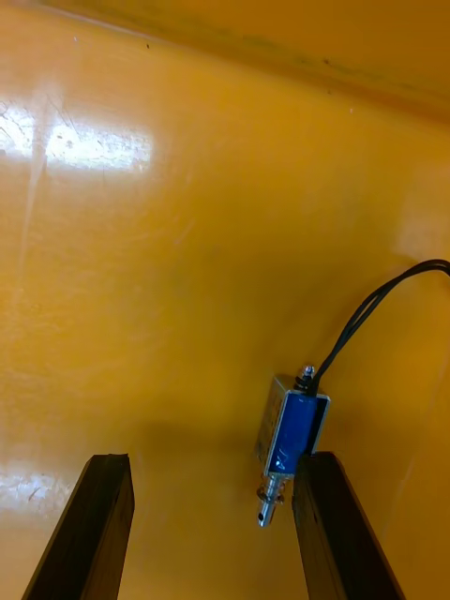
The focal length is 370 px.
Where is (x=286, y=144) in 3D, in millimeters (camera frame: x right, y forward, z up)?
(22, 115, 46)

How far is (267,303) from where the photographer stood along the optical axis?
12.4 cm

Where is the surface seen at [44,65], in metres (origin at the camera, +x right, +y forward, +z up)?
(-0.049, 0.103, 0.064)

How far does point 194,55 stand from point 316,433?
122mm

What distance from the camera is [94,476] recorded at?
9.3 cm

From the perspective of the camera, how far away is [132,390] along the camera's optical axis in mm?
123

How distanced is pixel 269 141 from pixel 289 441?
95 millimetres

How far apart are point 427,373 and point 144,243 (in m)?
0.113

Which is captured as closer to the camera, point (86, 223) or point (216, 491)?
point (86, 223)

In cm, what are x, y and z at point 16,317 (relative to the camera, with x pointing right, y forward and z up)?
(-6.2, 11.4, -0.8)

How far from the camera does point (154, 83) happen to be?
4.23 inches

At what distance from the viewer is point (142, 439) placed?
0.416 ft

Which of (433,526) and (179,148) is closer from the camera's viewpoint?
(179,148)

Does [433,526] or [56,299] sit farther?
[433,526]

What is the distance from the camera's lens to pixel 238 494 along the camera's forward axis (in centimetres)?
13.5

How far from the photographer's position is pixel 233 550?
0.140 meters

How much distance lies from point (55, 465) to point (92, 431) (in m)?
0.018

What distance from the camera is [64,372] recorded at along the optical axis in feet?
0.391

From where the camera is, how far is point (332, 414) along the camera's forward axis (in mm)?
134

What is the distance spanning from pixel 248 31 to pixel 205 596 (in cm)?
19.7

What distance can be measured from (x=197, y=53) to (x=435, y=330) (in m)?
0.123
